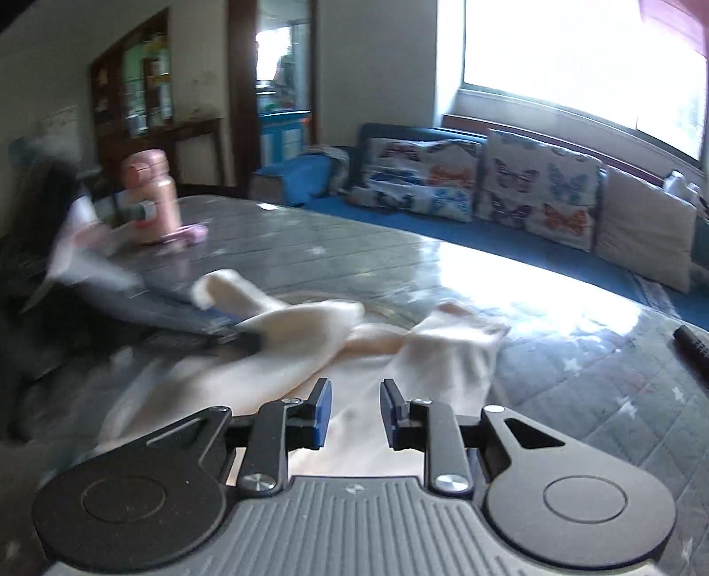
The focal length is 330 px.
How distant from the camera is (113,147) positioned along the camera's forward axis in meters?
3.12

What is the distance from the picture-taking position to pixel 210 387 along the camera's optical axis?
0.23m

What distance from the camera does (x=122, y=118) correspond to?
9.903 feet

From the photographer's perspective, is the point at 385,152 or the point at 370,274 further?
the point at 385,152

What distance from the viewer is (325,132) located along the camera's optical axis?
1.96 m

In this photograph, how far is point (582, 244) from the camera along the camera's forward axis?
1284 mm

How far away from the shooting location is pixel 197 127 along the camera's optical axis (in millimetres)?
2120

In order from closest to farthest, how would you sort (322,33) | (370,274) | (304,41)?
(370,274), (322,33), (304,41)

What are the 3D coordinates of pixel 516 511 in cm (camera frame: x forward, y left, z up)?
(4.5, -2.8, -3.6)

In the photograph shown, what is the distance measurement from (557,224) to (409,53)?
4.103 feet

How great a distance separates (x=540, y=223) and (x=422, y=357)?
1.41 meters

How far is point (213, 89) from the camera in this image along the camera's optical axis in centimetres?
210.7

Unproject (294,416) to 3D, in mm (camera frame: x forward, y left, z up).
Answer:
(97, 19, -34)

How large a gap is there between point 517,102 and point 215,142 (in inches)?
94.32

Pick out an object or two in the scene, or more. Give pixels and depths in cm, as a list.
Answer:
- pink bottle (153, 195): 43.4 cm
- cloth (399, 368): 27.8 cm

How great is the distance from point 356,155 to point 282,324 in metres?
1.68

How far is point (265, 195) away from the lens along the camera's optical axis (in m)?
1.40

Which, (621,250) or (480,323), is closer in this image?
(480,323)
